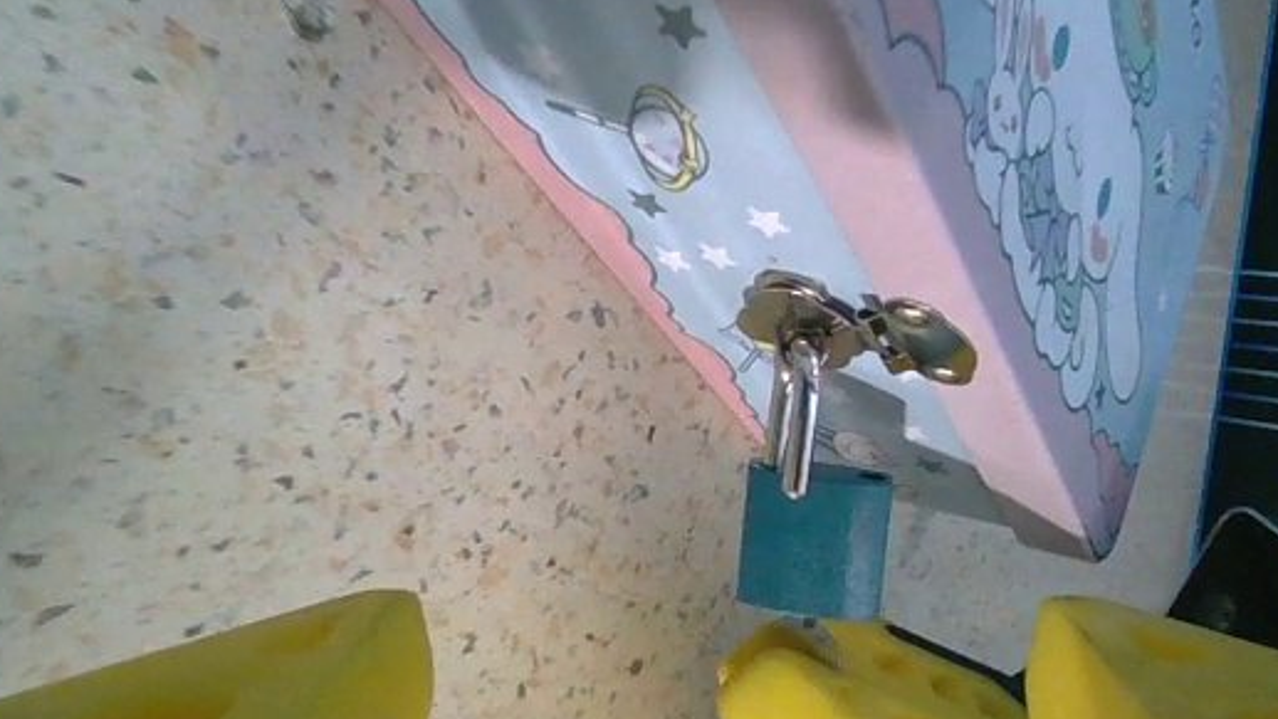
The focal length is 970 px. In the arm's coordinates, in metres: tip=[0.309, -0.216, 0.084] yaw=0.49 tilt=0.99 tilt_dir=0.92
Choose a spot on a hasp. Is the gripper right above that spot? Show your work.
Hasp: at (876, 329)
Spot straight below the gripper: (311, 495)
Error right in the picture: about 0.057 m
Error up in the picture: about 0.022 m
Picture right, in the arm's axes = (cos(yaw), sin(yaw)) = (cos(0.49), sin(0.49)) = (0.882, 0.471)
Picture up, in the arm's axes = (-sin(yaw), cos(yaw)) = (-0.471, 0.882)
Move = error right * picture right + error up * picture up = 0.057 * (0.882, 0.471) + 0.022 * (-0.471, 0.882) = (0.040, 0.046) m
New position = tip + move = (0.309, -0.216) + (0.040, 0.046) = (0.349, -0.170) m
Distance to move = sqrt(0.040^2 + 0.046^2) = 0.061 m
Lined up (within 0.02 m)? 0.061 >= 0.02, so no
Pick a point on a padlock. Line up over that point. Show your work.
Padlock: at (819, 537)
Spot straight below the gripper: (311, 495)
Error right in the picture: about 0.061 m
Error up in the picture: about -0.015 m
Picture right, in the arm's axes = (cos(yaw), sin(yaw)) = (cos(0.49), sin(0.49)) = (0.882, 0.471)
Picture up, in the arm's axes = (-sin(yaw), cos(yaw)) = (-0.471, 0.882)
Move = error right * picture right + error up * picture up = 0.061 * (0.882, 0.471) + (-0.015) * (-0.471, 0.882) = (0.061, 0.016) m
New position = tip + move = (0.309, -0.216) + (0.061, 0.016) = (0.370, -0.200) m
Distance to move = sqrt(0.061^2 + 0.016^2) = 0.063 m
Already lined up (within 0.02 m)? 0.063 >= 0.02, so no
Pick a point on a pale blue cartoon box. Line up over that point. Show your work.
Pale blue cartoon box: at (913, 70)
Spot straight below the gripper: (311, 495)
Error right in the picture: about 0.031 m
Error up in the picture: about 0.056 m
Picture right, in the arm's axes = (cos(yaw), sin(yaw)) = (cos(0.49), sin(0.49)) = (0.882, 0.471)
Picture up, in the arm's axes = (-sin(yaw), cos(yaw)) = (-0.471, 0.882)
Move = error right * picture right + error up * picture up = 0.031 * (0.882, 0.471) + 0.056 * (-0.471, 0.882) = (0.001, 0.064) m
New position = tip + move = (0.309, -0.216) + (0.001, 0.064) = (0.310, -0.152) m
Distance to move = sqrt(0.001^2 + 0.064^2) = 0.064 m
Already lined up (within 0.02 m)? 0.064 >= 0.02, so no
